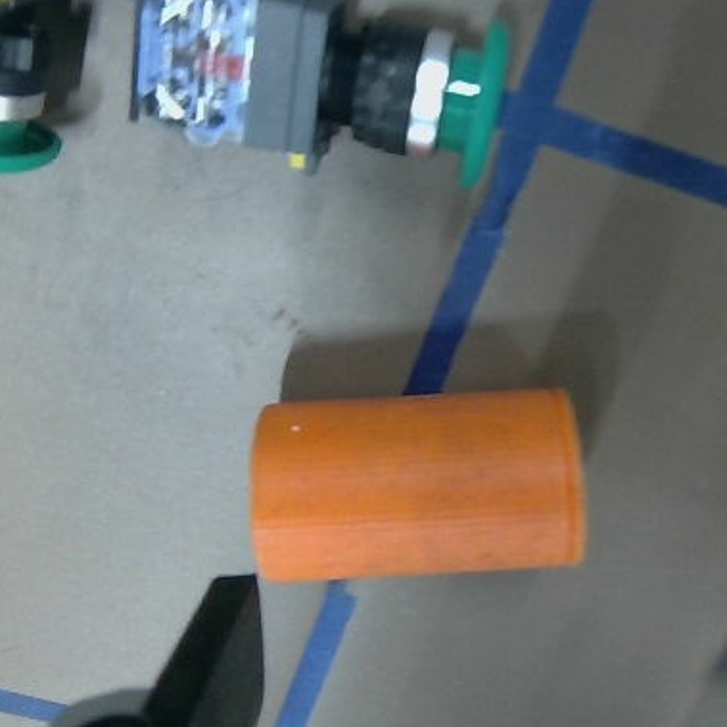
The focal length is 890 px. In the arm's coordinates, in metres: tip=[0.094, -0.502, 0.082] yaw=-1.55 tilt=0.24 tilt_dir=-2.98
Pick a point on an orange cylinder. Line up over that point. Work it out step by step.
Orange cylinder: pixel (440, 482)
Where the gripper would land: (495, 398)
Offset right in the image ≈ -0.014 m
Offset up in the image ≈ -0.015 m
Image right, in the arm's axes = (cos(yaw), sin(yaw)) = (cos(-1.55), sin(-1.55)) = (0.021, -1.000)
Image up, in the arm's axes = (-sin(yaw), cos(yaw)) = (1.000, 0.021)
Move = offset right × image right + offset up × image up = -0.014 × (0.021, -1.000) + (-0.015) × (1.000, 0.021) = (-0.015, 0.014) m
New position = tip + move = (0.094, -0.502) + (-0.015, 0.014) = (0.079, -0.488) m
Distance to move = √((-0.015)² + 0.014²) = 0.021 m
Lined up before the move (within 0.02 m)? 0.021 ≥ 0.02, so no
